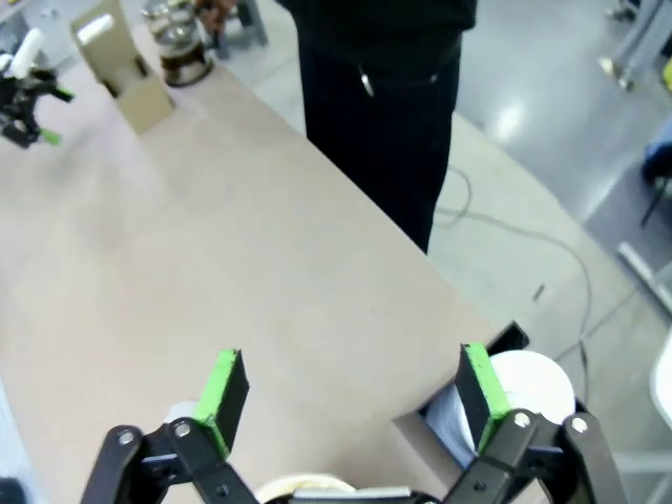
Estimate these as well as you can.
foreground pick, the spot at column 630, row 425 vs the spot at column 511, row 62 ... the spot at column 630, row 425
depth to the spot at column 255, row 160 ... 54.2 centimeters
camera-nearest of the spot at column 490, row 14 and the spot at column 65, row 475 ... the spot at column 65, row 475
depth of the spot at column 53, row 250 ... 48.7 centimeters
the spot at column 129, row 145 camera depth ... 57.0 centimeters
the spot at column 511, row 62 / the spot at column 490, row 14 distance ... 67.9 centimeters
